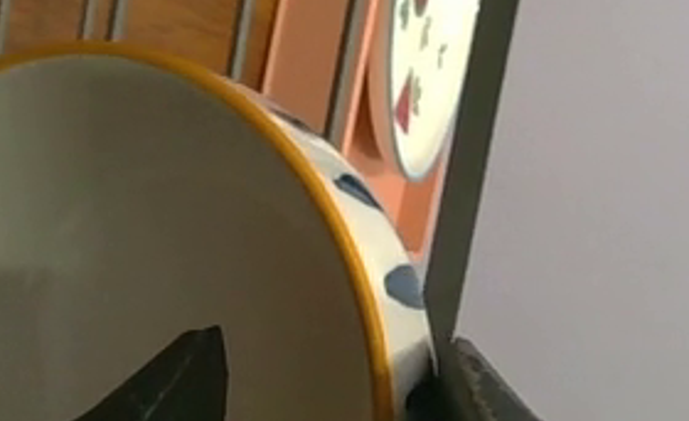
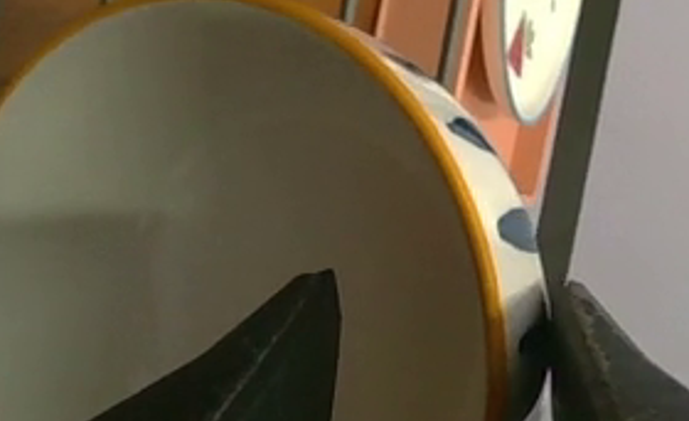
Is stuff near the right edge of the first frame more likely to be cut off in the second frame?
yes
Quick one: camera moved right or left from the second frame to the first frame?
right
